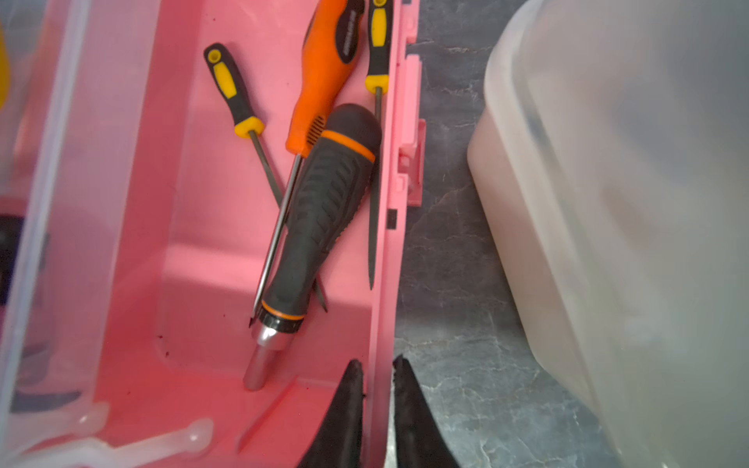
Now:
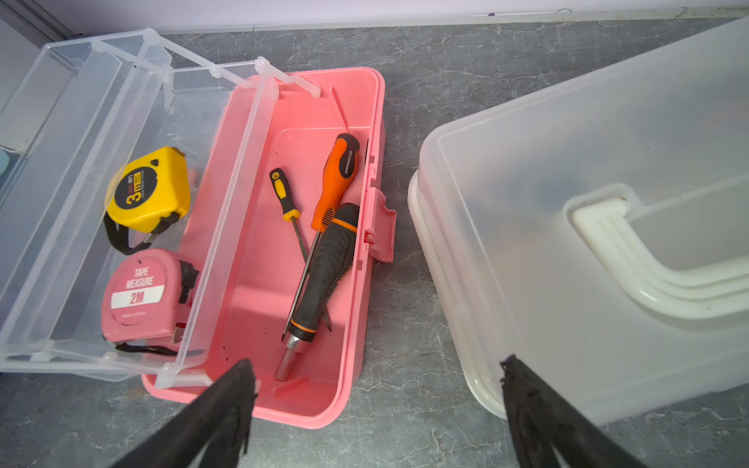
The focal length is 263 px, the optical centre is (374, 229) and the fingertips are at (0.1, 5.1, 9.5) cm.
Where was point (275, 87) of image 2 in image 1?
out of view
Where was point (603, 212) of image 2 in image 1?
out of view
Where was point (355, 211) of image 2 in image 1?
[364, 119]
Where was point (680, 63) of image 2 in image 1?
out of view
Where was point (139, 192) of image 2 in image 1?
out of view
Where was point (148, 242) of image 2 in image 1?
out of view
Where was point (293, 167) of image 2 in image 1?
[247, 44]
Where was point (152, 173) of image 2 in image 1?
out of view
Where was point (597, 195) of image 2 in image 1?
out of view
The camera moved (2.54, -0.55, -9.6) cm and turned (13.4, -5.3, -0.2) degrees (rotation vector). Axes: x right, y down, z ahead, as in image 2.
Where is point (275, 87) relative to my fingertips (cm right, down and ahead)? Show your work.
Match in image 1: out of view, so can't triangulate
Depth ≈ 25.7 cm
Right of the camera ≈ -9.6 cm
Down from the camera ≈ -12.9 cm
Offset = (right, down, depth) − fingertips = (-9.6, -12.9, 25.7) − (0.1, 5.1, 9.5) = (-9.7, -18.0, 16.2) cm
Between the fingers? no
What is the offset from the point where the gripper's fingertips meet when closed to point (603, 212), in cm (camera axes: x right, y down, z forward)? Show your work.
Match in image 1: out of view, so can't triangulate
Depth ≈ 13.4 cm
Right of the camera = (x − centre x) × depth ÷ focal length = (603 − 374) × 13.4 ÷ 263 = 11.7 cm
Down from the camera = (y − centre y) × depth ÷ focal length = (212 − 229) × 13.4 ÷ 263 = -0.9 cm
Offset = (right, down, depth) − fingertips = (11.7, -0.9, 13.4) − (0.1, 5.1, 9.5) = (11.6, -6.0, 3.9) cm
Between the fingers? no
